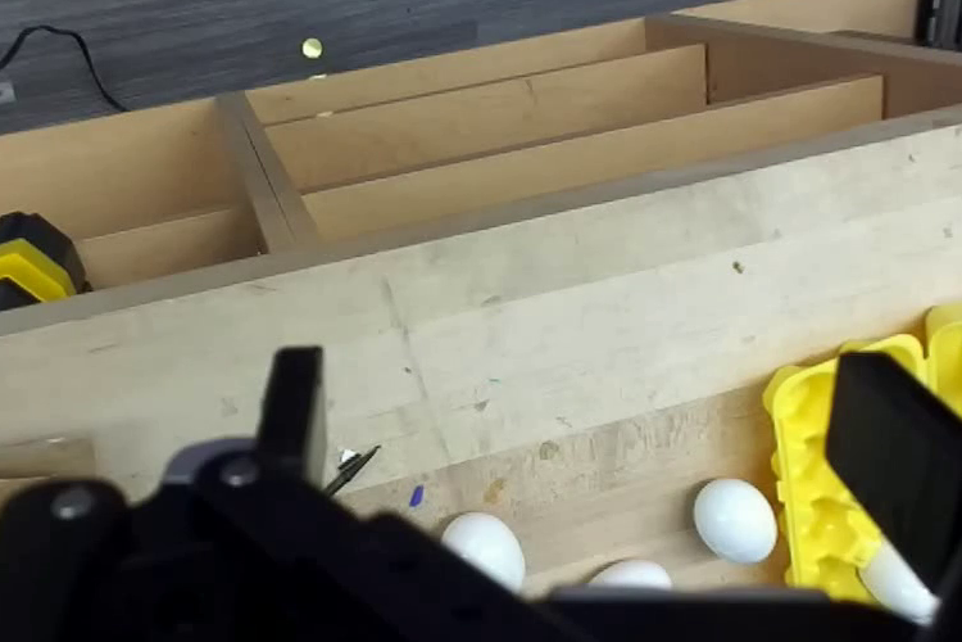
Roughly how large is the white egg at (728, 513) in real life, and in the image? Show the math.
Actual size ≈ 5.7 cm
Opposite edges: (702, 487), (769, 554)
Size in pixels = √((769 - 702)² + (554 - 487)²) = 95 px
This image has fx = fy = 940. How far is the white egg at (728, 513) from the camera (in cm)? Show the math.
Distance from the camera = focal length · actual size / size in pixels = 940 · 5.7 / 95 = 56.4 cm
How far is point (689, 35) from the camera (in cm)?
110.7
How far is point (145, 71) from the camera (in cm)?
131.1
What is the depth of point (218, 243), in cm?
71.6
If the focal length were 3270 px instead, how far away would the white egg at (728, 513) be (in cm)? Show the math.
Distance from the camera = focal length · actual size / size in pixels = 3270 · 5.7 / 95 = 196.2 cm
